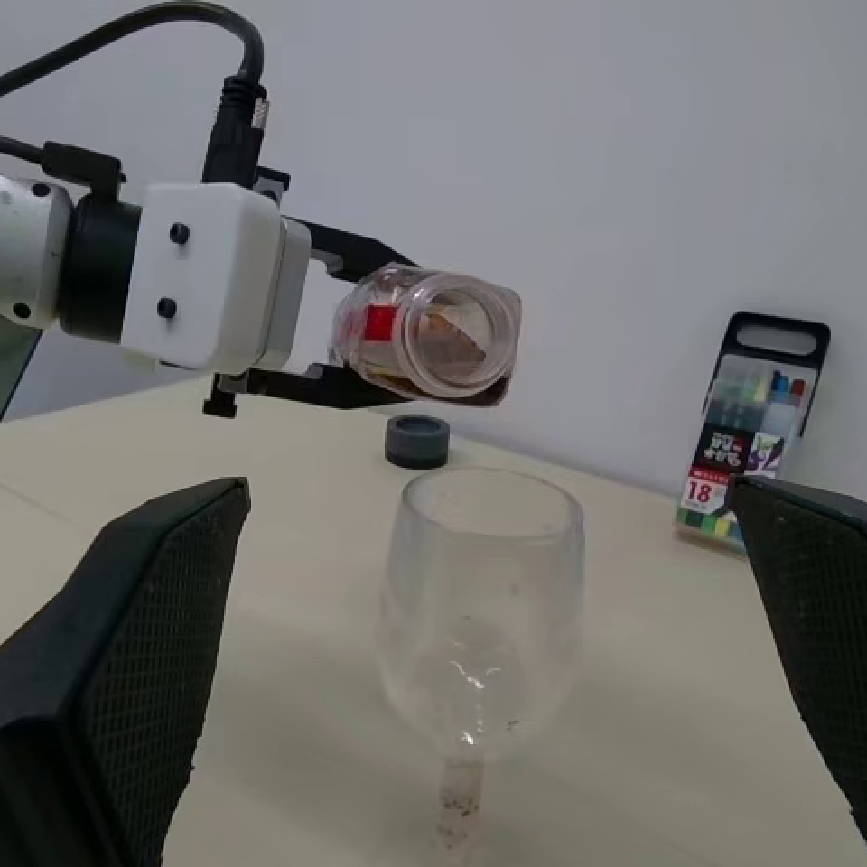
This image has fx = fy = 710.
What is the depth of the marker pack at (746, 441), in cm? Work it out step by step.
Real size ≈ 18.8 cm
Edges: (720, 537), (781, 318)
Apparent size = √((781 − 720)² + (537 − 318)²) = 227 px
Distance = focal length × real size / apparent size = 710 × 18.8 / 227 = 58.8 cm
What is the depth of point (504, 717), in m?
0.225
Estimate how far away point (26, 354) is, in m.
0.848
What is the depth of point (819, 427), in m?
0.584
